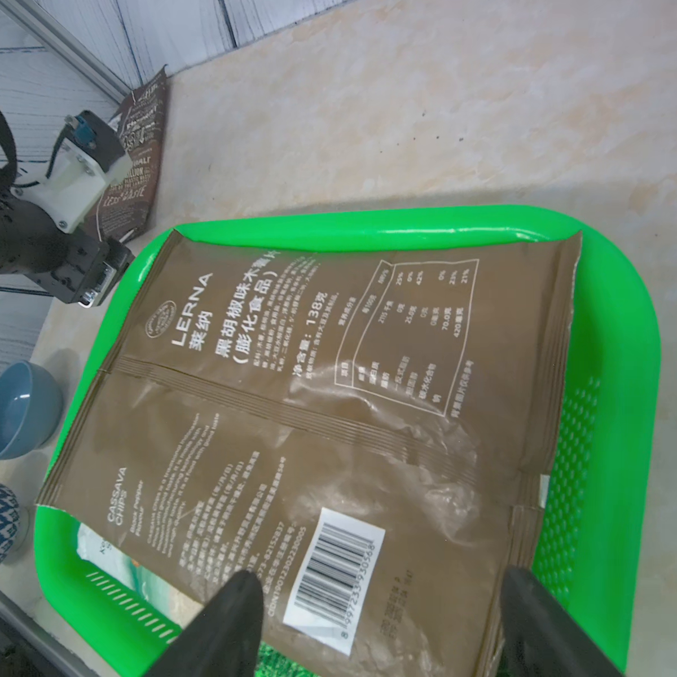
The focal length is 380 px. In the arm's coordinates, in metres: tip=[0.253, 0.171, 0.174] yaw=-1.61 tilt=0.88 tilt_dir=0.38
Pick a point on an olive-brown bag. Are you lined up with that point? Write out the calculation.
Olive-brown bag: pixel (317, 399)
Going straight down, the gripper lands at: (460, 546)
Error right in the picture ≈ -0.064 m
Error up in the picture ≈ 0.060 m
Picture right, in the arm's axes = (cos(yaw), sin(yaw)) = (cos(-1.61), sin(-1.61)) = (-0.039, -0.999)
Picture up, in the arm's axes = (-sin(yaw), cos(yaw)) = (0.999, -0.039)
Move = error right × picture right + error up × picture up = -0.064 × (-0.039, -0.999) + 0.060 × (0.999, -0.039) = (0.062, 0.062) m
New position = tip + move = (0.253, 0.171) + (0.062, 0.062) = (0.315, 0.233) m
Distance to move = √(0.062² + 0.062²) = 0.088 m
Lined up (within 0.02 m)? 0.088 ≥ 0.02, so no
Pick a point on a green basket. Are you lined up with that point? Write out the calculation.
Green basket: pixel (627, 363)
Going straight down, the gripper lands at: (460, 546)
Error right in the picture ≈ 0.069 m
Error up in the picture ≈ 0.064 m
Picture right, in the arm's axes = (cos(yaw), sin(yaw)) = (cos(-1.61), sin(-1.61)) = (-0.039, -0.999)
Picture up, in the arm's axes = (-sin(yaw), cos(yaw)) = (0.999, -0.039)
Move = error right × picture right + error up × picture up = 0.069 × (-0.039, -0.999) + 0.064 × (0.999, -0.039) = (0.061, -0.071) m
New position = tip + move = (0.253, 0.171) + (0.061, -0.071) = (0.314, 0.100) m
Distance to move = √(0.061² + (-0.071)²) = 0.094 m
Lined up (within 0.02 m)? 0.094 ≥ 0.02, so no
